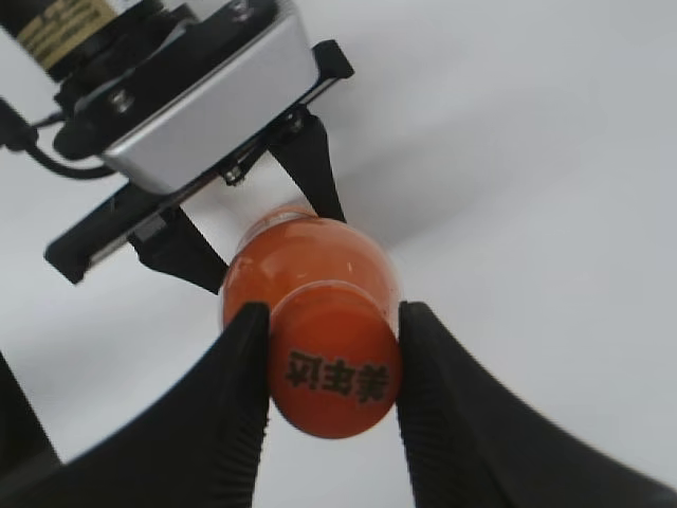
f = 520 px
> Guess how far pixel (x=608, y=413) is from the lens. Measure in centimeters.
About 38.0 cm
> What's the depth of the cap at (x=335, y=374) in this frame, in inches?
About 4.1 in
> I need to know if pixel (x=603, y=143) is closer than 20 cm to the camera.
No
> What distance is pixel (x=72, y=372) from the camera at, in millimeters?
About 329 mm
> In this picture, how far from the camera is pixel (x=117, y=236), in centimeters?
About 22.6 cm
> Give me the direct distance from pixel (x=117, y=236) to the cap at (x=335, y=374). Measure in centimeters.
About 15.7 cm
